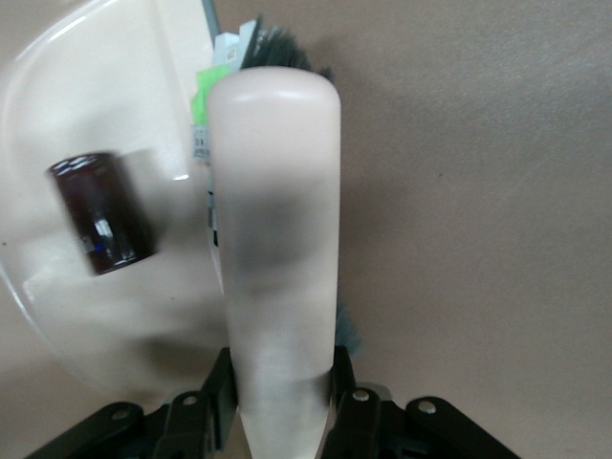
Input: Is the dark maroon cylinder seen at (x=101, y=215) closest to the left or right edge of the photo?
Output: Left
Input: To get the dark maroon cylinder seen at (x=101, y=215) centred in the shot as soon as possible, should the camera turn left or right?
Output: Left
